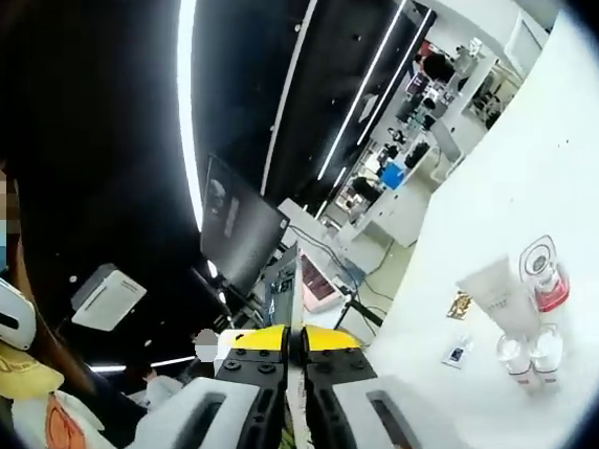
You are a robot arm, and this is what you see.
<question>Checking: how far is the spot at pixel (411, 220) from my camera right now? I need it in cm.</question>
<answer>265.6 cm.</answer>
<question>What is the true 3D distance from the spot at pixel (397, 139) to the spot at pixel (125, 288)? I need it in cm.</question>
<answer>620.0 cm.</answer>
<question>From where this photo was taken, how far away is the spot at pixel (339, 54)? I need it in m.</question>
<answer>2.936 m.</answer>
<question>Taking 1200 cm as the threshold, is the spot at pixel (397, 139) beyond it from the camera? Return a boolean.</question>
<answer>False</answer>
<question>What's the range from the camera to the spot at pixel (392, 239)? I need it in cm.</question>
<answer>381.7 cm.</answer>
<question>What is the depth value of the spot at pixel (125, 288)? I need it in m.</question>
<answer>1.981 m.</answer>
